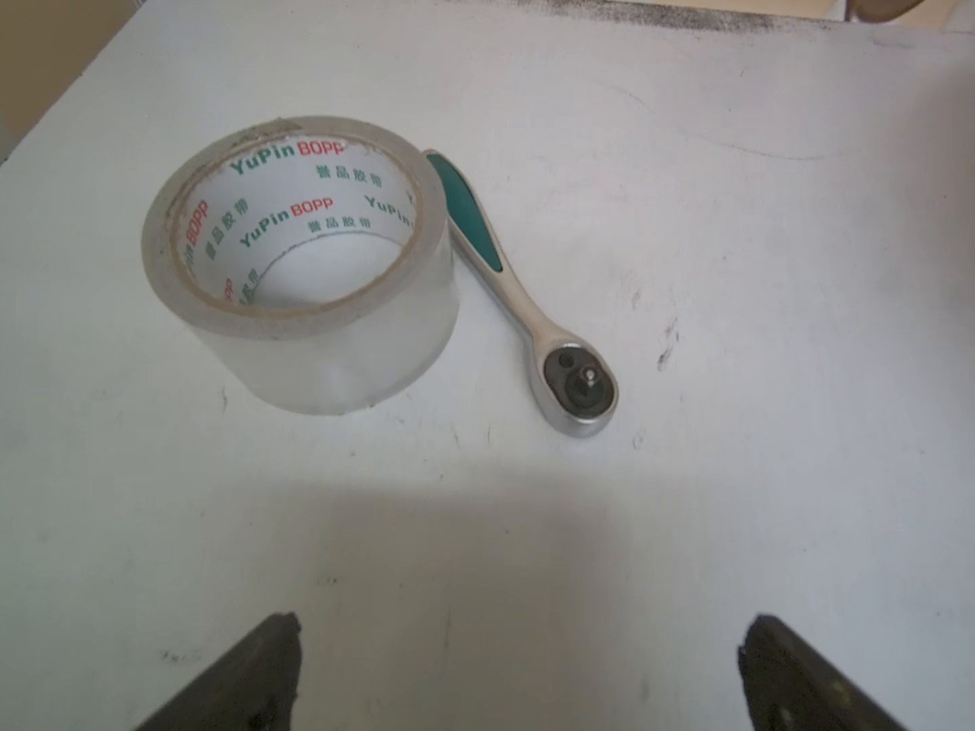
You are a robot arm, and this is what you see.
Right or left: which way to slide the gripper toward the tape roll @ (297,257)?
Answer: left
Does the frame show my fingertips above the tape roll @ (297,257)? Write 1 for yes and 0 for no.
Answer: 0
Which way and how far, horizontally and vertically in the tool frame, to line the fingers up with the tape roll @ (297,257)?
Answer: left: 99 millimetres, up: 43 millimetres
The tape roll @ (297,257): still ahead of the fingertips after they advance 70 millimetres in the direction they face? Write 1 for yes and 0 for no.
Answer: 1
